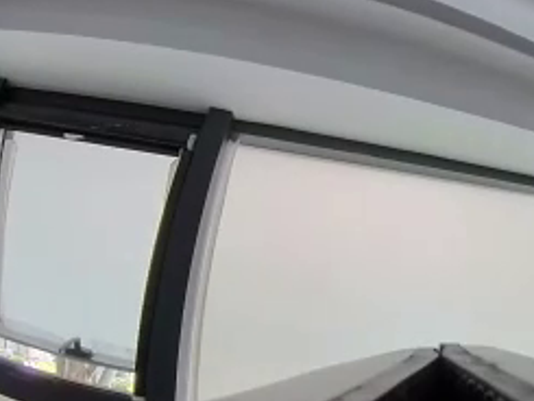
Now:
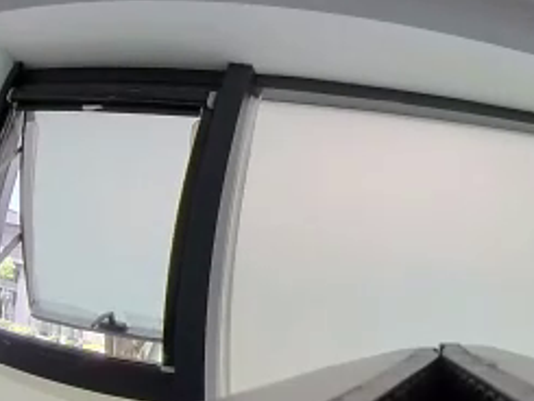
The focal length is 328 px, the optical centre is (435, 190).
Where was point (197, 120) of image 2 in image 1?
[176, 160]
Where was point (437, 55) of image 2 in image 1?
[405, 115]
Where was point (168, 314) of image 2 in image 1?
[142, 344]
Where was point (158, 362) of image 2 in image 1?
[128, 391]
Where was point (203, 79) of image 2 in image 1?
[184, 120]
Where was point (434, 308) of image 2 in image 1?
[393, 348]
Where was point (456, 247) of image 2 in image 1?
[415, 292]
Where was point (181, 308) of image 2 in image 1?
[155, 338]
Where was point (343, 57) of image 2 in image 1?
[319, 111]
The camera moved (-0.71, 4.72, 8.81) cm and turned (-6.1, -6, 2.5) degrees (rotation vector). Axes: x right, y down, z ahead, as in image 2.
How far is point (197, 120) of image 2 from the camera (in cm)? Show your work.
In image 1: (176, 160)
Lens distortion: too large to triangulate
Depth by eye ≈ 83.2 cm
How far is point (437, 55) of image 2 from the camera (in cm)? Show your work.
In image 1: (405, 115)
Lens distortion: too large to triangulate
Depth by eye ≈ 90.7 cm
